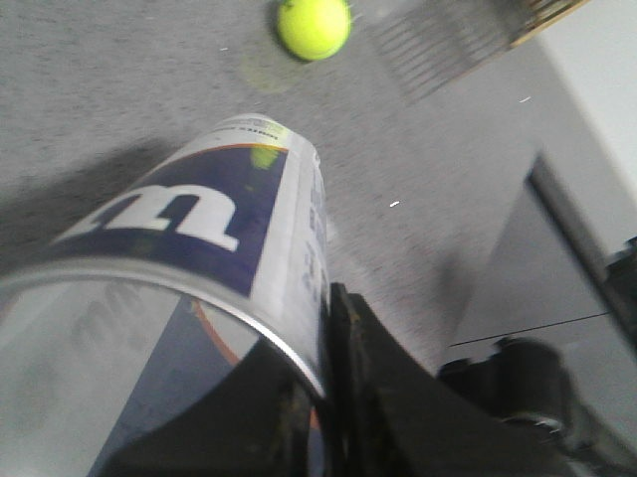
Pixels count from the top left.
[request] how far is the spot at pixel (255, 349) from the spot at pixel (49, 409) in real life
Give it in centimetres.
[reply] Just about 6 cm.
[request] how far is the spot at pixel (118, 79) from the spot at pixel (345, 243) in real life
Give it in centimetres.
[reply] Just about 21 cm.
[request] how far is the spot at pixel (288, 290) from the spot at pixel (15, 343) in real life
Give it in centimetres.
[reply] Just about 6 cm.
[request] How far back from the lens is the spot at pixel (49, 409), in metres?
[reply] It's about 0.12 m away.
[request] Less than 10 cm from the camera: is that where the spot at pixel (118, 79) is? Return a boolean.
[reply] False
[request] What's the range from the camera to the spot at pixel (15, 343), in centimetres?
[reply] Roughly 11 cm from the viewpoint.
